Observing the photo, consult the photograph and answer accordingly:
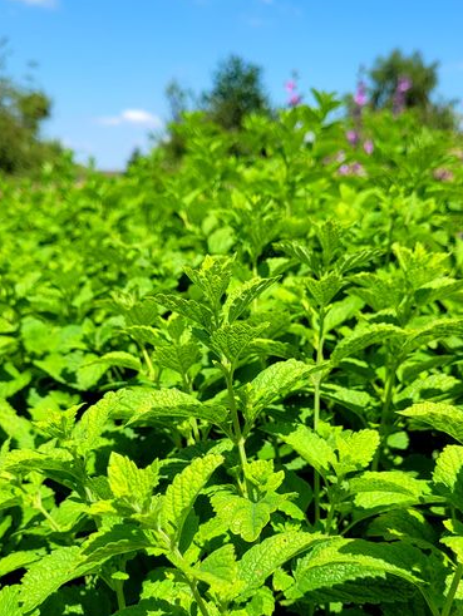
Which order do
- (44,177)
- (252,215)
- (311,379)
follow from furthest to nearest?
(44,177), (252,215), (311,379)

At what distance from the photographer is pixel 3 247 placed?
13.4ft

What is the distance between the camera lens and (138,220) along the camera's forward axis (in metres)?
4.79

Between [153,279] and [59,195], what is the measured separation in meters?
4.41

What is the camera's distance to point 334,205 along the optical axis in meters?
3.52

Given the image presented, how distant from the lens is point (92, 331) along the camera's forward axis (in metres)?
2.89

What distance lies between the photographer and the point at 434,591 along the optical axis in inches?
54.8

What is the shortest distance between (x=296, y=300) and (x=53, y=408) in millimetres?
1056

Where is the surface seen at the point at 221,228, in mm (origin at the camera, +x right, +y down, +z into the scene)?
(-58, -418, 3388)

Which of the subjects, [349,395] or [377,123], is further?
[377,123]

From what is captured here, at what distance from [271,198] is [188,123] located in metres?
1.71

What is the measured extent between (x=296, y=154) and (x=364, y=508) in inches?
104

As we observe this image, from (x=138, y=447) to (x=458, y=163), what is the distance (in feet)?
10.9

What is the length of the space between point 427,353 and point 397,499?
1183mm

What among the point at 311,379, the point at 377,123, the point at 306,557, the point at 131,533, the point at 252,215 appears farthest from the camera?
the point at 377,123

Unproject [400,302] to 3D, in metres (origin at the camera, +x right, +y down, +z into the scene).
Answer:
(0.55, -0.01, 2.10)

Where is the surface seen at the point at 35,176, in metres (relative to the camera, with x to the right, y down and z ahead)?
(-6.55, -4.37, 20.85)

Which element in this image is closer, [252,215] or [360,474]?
[360,474]

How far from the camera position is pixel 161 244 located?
4013 millimetres

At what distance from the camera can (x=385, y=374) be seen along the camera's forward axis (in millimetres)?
2174

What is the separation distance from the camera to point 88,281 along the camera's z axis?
11.3 feet

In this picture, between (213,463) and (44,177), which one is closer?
(213,463)

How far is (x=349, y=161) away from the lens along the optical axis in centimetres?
499
